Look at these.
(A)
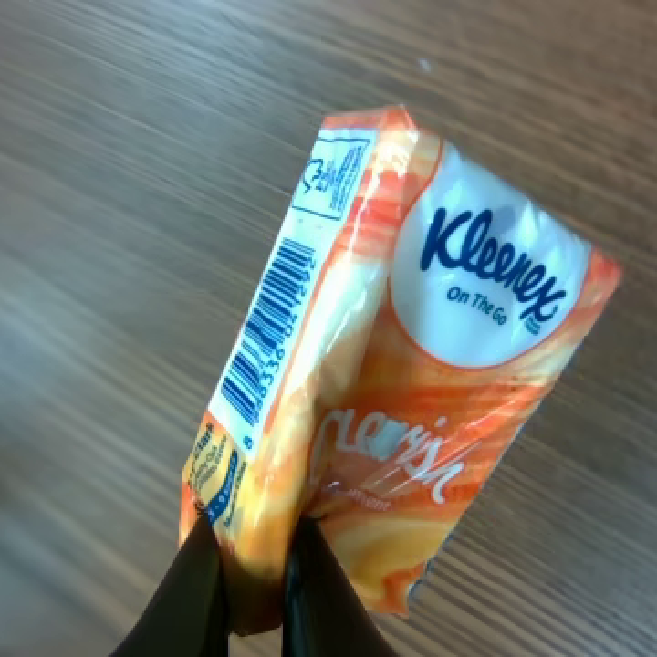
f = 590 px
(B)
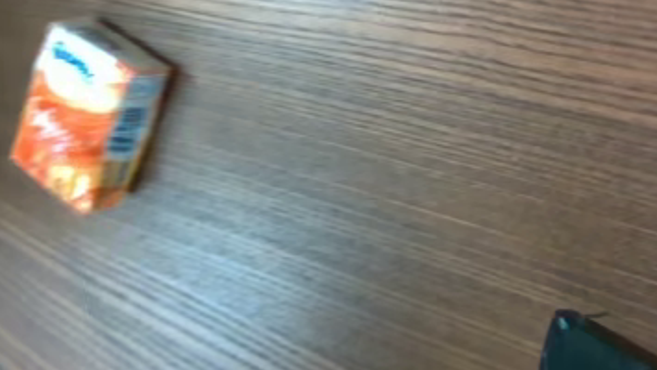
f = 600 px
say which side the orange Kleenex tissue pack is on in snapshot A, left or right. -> right
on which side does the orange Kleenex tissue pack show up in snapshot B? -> left
